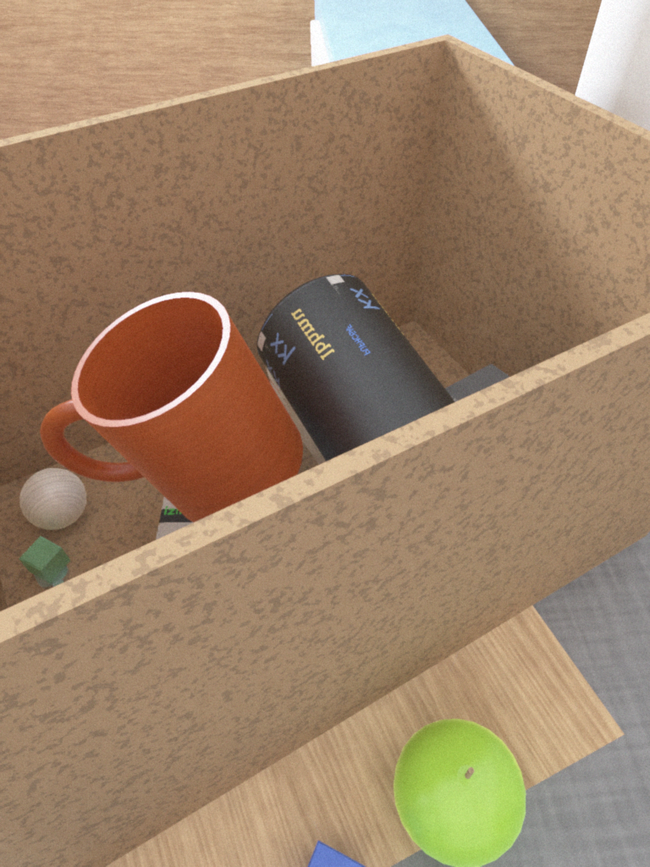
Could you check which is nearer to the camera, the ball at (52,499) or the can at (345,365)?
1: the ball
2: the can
2
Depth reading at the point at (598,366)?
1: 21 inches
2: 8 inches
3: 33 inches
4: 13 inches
2
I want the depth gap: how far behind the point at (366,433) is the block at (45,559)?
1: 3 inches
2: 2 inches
1
